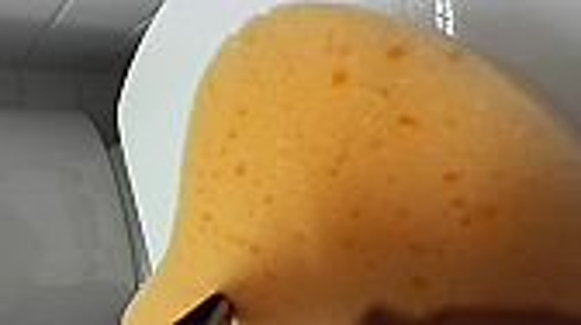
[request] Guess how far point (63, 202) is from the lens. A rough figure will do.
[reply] I'd say 34 cm.
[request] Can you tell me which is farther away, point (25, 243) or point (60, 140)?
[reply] Point (60, 140), I'd say.
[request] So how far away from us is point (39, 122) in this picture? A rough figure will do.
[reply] It's 37 cm away.
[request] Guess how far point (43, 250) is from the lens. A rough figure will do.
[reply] The depth is 32 cm.
